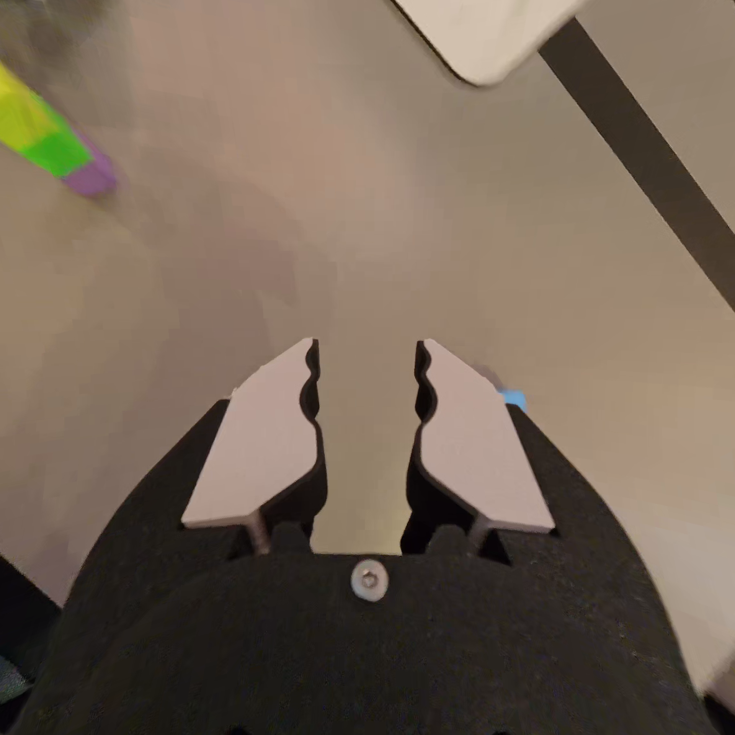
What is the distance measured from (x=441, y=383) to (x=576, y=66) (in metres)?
0.350

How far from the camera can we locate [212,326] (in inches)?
9.26

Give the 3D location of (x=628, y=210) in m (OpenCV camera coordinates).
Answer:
(0.230, -0.139, 0.272)

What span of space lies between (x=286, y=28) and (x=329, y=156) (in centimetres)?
10.1

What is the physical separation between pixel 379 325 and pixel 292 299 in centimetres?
7.2

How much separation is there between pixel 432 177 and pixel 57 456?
35.5 centimetres

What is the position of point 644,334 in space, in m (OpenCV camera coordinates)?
(0.246, -0.029, 0.275)

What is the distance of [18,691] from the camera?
298mm

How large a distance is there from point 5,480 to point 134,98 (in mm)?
291

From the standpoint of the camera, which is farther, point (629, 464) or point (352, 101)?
point (629, 464)

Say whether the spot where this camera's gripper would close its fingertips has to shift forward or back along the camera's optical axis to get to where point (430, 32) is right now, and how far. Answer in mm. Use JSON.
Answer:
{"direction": "forward", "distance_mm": 104}

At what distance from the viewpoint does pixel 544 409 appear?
0.265 metres

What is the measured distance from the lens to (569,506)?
6.5 cm

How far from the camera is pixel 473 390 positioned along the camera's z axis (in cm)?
9.7

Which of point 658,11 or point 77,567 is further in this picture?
point 658,11

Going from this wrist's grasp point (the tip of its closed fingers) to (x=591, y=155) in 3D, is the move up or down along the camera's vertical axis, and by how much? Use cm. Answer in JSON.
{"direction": "up", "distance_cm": 17.4}

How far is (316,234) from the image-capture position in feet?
0.798

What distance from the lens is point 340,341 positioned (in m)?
0.246

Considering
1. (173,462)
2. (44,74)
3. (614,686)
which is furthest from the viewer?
(44,74)

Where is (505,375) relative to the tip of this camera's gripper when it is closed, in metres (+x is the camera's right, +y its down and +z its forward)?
(0.116, 0.017, 0.118)

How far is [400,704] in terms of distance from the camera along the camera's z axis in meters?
0.038

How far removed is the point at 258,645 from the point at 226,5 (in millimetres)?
377

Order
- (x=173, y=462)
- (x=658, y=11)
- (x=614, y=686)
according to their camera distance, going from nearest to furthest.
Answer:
(x=614, y=686), (x=173, y=462), (x=658, y=11)

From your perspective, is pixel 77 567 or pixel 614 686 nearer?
pixel 614 686

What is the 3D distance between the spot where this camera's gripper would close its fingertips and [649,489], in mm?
307

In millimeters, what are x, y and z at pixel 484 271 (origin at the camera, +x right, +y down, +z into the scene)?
(98, -80, 259)

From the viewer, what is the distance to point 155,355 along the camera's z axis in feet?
0.756
